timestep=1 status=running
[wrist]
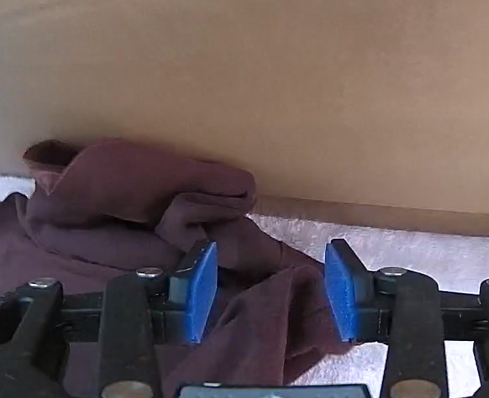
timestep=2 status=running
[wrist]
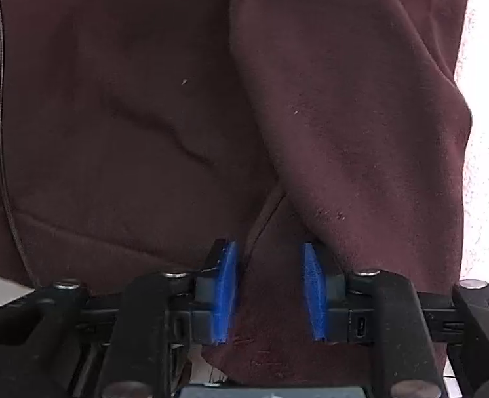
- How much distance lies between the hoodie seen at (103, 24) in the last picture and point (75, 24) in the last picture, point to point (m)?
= 0.016
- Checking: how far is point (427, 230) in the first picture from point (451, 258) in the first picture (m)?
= 0.022
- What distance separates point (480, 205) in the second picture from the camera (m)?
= 0.191
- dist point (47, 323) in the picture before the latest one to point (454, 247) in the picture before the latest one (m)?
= 0.183
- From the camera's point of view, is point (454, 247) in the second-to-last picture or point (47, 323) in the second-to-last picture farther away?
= point (454, 247) in the second-to-last picture
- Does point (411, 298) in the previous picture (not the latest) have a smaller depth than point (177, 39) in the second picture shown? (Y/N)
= Y.
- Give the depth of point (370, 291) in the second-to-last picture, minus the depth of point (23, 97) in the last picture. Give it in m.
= -0.125
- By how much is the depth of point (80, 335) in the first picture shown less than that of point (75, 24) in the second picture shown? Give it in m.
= 0.136
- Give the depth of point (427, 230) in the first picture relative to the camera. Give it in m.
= 0.224
